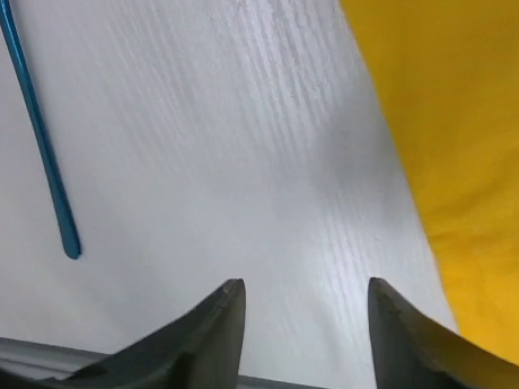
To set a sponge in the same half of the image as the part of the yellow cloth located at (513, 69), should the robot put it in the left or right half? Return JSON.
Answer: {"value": "right"}
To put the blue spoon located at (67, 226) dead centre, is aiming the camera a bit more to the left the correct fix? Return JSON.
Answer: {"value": "yes"}
